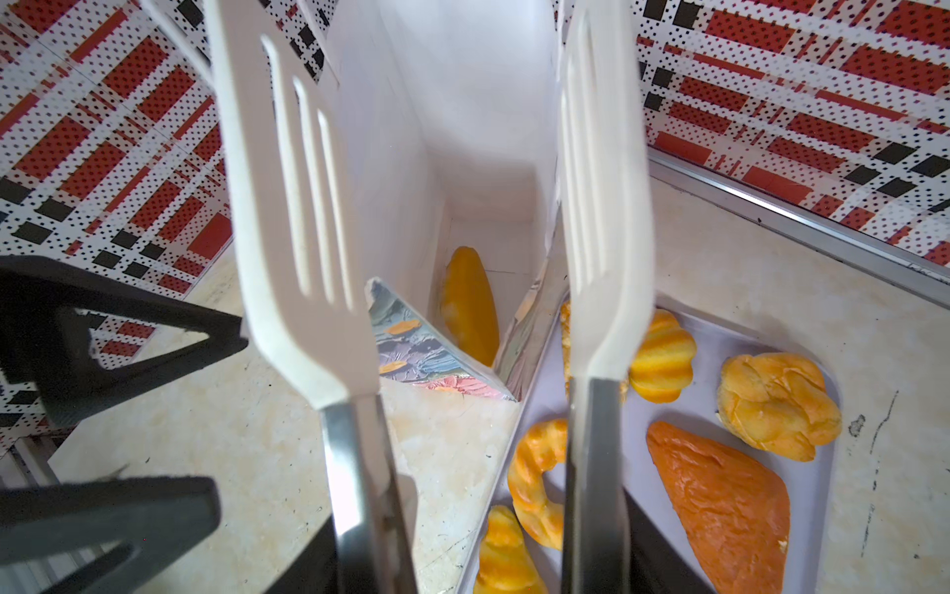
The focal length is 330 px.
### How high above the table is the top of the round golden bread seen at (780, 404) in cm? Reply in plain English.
Its top is 5.3 cm up.

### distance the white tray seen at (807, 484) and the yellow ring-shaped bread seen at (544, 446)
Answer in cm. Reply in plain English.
Roughly 23.6 cm in a straight line.

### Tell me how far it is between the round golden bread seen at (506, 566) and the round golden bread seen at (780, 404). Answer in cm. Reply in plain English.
Around 26.8 cm, point to point.

